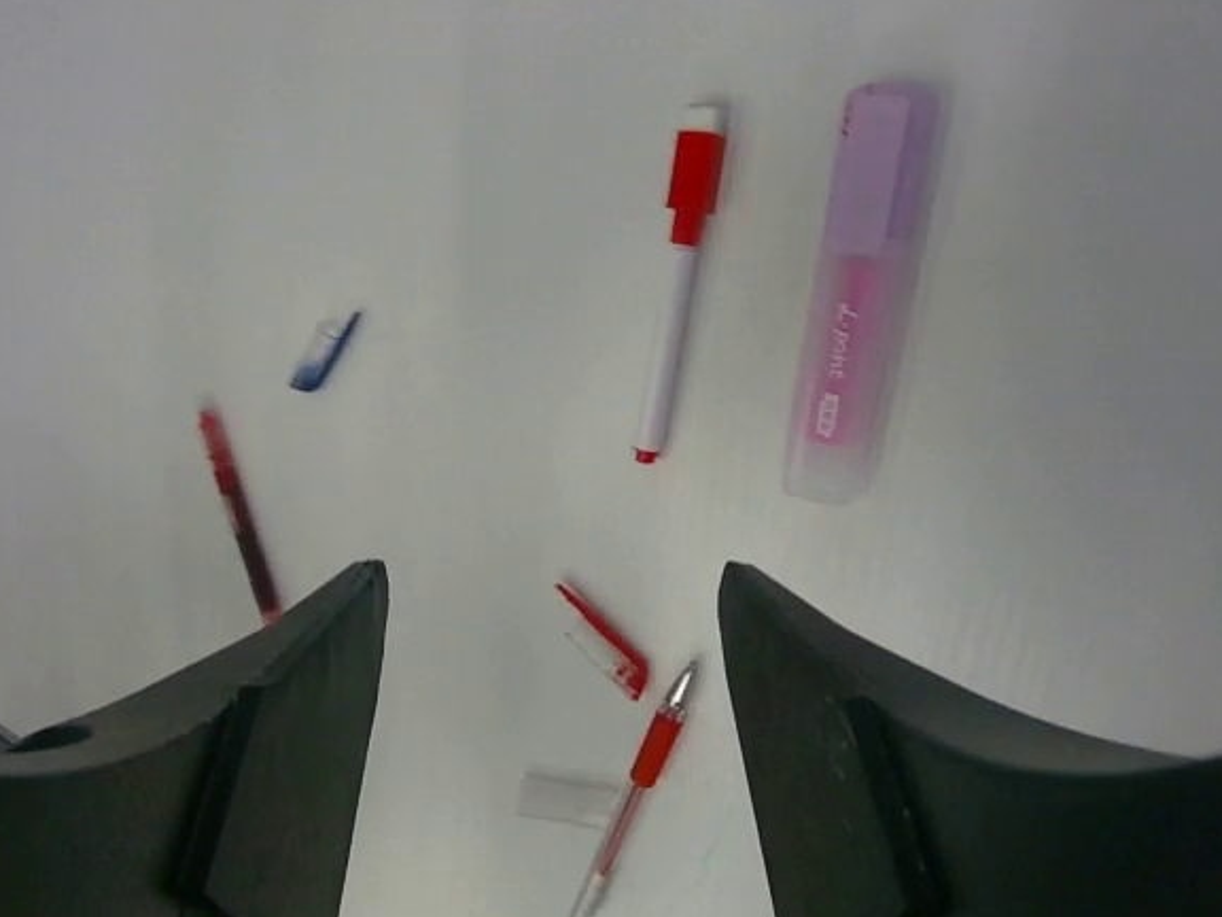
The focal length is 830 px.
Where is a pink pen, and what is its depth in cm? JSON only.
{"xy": [866, 270], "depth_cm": 23.1}
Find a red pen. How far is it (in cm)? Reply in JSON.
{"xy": [669, 718], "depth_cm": 29.4}
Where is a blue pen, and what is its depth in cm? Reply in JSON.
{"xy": [321, 357], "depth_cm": 36.0}
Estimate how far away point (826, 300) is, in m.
0.25
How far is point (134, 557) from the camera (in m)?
0.46
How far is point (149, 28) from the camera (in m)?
0.39
